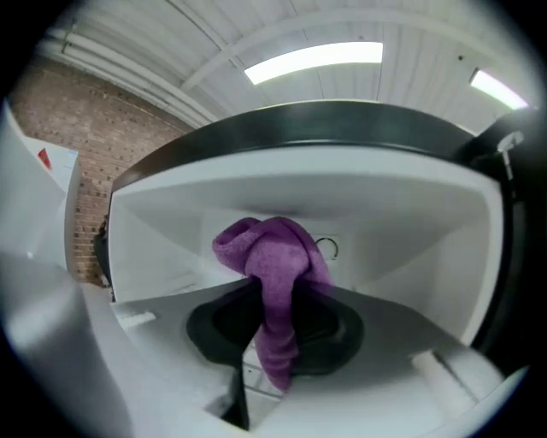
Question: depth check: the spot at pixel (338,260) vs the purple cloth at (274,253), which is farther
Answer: spot at pixel (338,260)

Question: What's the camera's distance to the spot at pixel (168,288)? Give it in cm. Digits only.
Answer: 21.2

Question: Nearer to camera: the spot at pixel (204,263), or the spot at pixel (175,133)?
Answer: spot at pixel (204,263)

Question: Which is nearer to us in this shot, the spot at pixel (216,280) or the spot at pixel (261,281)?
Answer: spot at pixel (261,281)

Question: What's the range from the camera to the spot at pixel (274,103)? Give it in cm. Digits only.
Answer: 139.9

